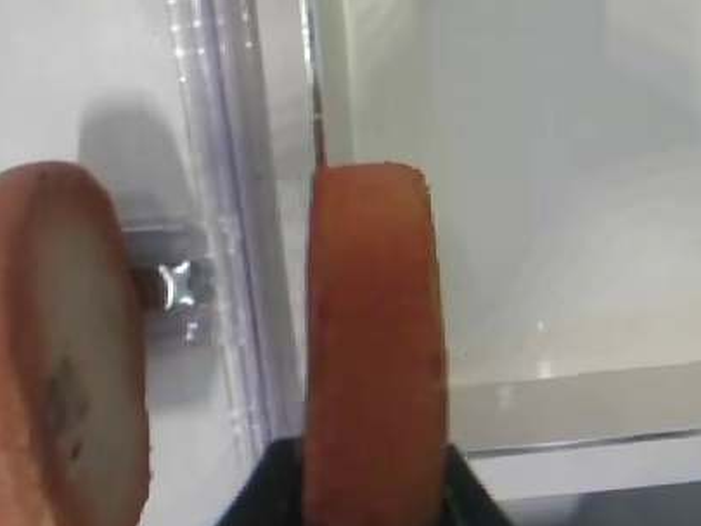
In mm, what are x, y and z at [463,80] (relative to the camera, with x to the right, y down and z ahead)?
(30, -49, 226)

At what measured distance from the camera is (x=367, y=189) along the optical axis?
0.107m

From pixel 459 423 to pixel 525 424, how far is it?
19 mm

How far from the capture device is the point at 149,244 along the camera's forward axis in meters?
0.237

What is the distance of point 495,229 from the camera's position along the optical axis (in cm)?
24.2

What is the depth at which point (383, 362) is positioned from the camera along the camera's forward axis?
0.093 m

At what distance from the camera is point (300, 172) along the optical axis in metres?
0.234

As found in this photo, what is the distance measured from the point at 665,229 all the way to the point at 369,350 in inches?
6.93

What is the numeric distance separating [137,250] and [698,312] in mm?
166

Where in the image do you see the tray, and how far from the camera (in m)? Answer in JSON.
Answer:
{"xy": [582, 405], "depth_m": 0.251}

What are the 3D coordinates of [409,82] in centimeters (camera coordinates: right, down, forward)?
(1.6, -4.8, 22.6)

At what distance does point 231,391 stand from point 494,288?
0.281 ft

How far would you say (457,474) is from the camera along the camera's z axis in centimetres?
10.3

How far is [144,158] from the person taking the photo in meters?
0.231

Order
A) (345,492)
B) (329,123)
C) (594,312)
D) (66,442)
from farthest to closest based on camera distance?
(594,312), (329,123), (66,442), (345,492)

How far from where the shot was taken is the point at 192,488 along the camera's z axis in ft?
0.892

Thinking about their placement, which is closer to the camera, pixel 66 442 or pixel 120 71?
pixel 66 442

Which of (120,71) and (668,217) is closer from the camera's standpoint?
(120,71)
